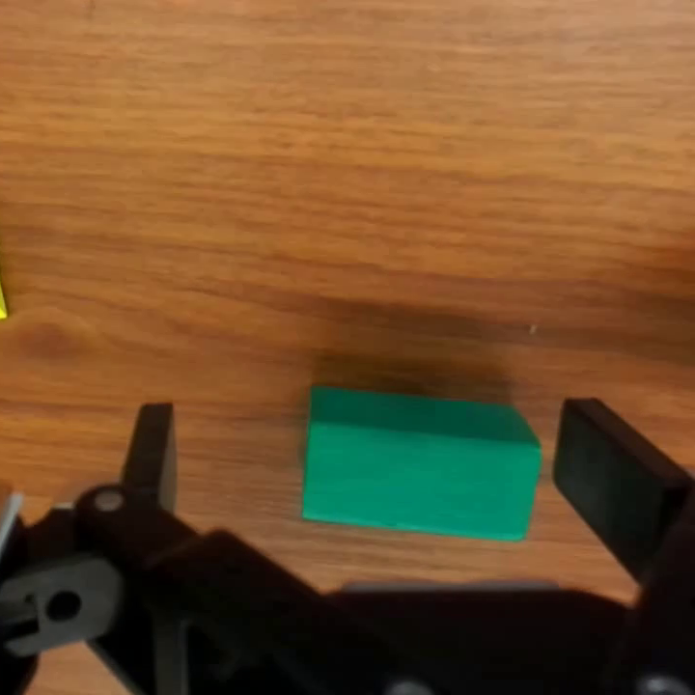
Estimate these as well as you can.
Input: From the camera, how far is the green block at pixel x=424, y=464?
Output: It's 17.9 cm away.
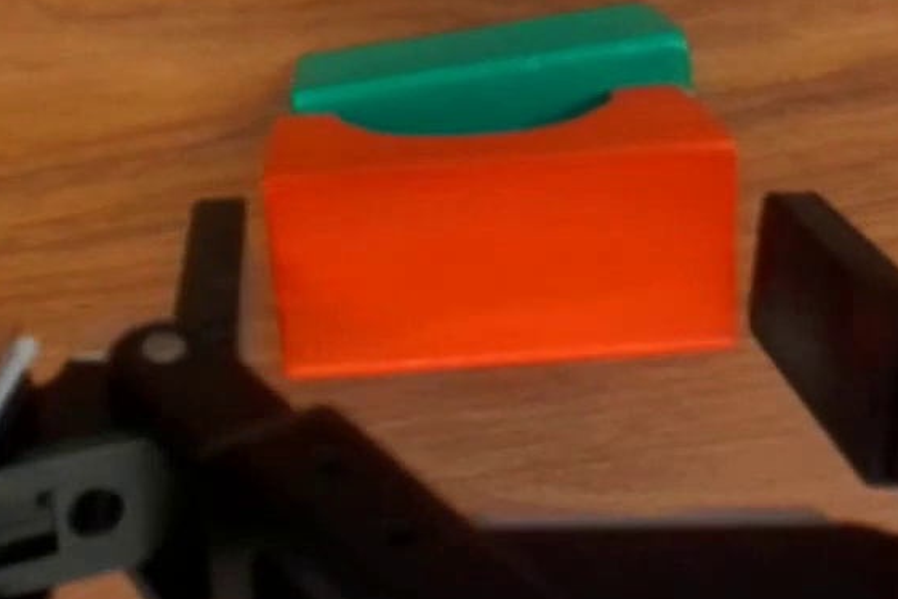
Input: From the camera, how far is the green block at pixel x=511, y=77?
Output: It's 17.3 cm away.
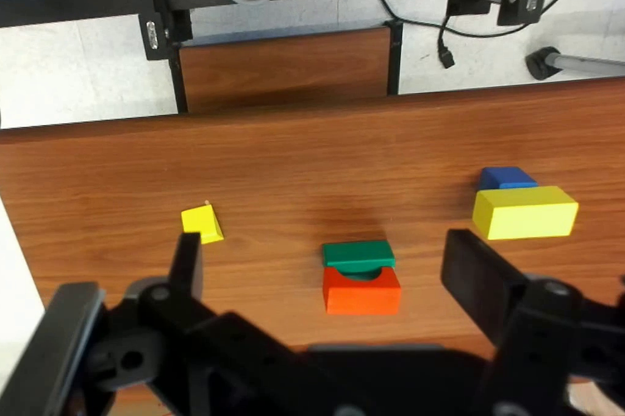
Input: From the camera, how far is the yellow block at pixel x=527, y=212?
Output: It's 33.9 cm away.
